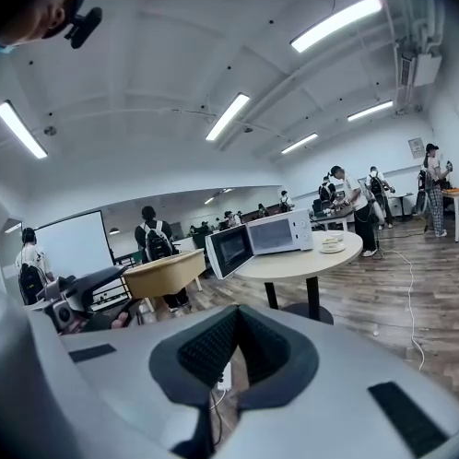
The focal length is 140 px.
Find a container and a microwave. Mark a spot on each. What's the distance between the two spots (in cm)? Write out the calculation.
Container: pixel (164, 273), depth ≈ 18.1 cm
Microwave: pixel (264, 238), depth ≈ 92.9 cm
Difference in the image plane ≈ 26.4 cm
Depth difference = 92.9 − 18.1 = 74.8 cm
Straight-line distance = √(difference in the image plane² + depth difference²) = √(26.4² + 74.8²) = 79.3 cm
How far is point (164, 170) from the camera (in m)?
2.919
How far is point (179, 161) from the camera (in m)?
3.149
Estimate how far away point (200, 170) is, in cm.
349.7
